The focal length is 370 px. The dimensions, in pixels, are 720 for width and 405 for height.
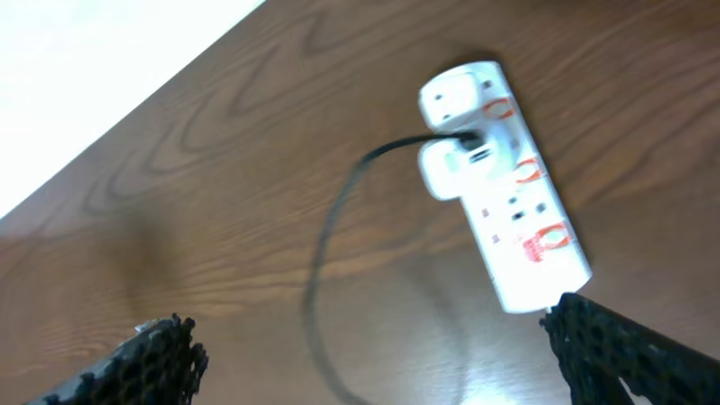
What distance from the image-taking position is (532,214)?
28.5 cm

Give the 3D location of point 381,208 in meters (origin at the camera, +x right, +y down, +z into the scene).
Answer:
(0.026, 0.008, 0.373)

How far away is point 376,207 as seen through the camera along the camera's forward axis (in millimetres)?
376

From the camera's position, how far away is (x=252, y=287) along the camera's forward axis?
1.494 feet

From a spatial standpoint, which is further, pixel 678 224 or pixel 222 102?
pixel 222 102

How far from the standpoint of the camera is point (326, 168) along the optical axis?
1.331ft

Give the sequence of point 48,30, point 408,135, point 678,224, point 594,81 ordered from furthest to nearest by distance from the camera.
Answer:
point 48,30 → point 408,135 → point 594,81 → point 678,224

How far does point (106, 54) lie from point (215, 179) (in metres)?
0.203

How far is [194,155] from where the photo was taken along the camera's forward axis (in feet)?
1.675

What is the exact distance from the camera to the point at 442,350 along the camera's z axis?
341mm

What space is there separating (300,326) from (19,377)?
2.498 feet

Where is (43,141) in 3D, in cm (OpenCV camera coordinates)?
(-50.8, -9.7, 58.6)

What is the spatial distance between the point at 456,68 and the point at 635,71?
0.134 m

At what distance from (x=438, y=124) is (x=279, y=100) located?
210 millimetres

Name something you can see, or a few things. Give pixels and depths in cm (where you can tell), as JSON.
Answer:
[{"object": "white socket", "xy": [507, 203], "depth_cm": 29.3}, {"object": "black cable", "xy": [332, 215]}]

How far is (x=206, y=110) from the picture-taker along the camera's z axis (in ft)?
1.642

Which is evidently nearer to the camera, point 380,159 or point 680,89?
point 680,89

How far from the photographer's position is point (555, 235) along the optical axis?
27.9 centimetres
